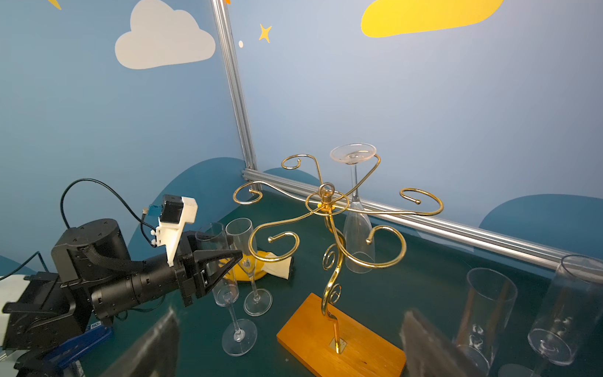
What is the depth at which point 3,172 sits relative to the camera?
48.3 cm

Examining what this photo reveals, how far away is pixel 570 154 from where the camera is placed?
0.48m

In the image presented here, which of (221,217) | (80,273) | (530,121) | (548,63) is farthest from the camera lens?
(221,217)

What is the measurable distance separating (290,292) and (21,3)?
817 mm

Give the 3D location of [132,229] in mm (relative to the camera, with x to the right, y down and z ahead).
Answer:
(-514, 116, 715)

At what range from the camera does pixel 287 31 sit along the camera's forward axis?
70.0 centimetres

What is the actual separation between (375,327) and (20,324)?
0.55 meters

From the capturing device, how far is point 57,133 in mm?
540

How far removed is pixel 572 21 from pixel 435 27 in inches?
7.57

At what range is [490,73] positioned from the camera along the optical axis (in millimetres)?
491

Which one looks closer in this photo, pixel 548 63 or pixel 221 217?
pixel 548 63

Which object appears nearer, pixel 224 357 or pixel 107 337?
pixel 224 357

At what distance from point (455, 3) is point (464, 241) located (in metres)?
0.47

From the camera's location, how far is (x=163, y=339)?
0.267 feet

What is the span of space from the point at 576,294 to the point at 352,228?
0.873 ft

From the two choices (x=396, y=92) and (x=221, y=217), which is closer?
(x=396, y=92)

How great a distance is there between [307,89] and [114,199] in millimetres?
627

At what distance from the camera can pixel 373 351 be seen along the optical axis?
0.47 m

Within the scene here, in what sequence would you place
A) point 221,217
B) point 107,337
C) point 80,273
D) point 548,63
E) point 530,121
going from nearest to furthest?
1. point 80,273
2. point 548,63
3. point 530,121
4. point 107,337
5. point 221,217

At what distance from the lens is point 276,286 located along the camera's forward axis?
63.3cm

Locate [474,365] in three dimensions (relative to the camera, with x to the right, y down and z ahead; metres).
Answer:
(0.047, 0.046, 0.073)

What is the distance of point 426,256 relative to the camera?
2.211ft

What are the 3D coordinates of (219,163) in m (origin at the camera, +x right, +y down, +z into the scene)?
(-0.313, -0.091, 0.920)
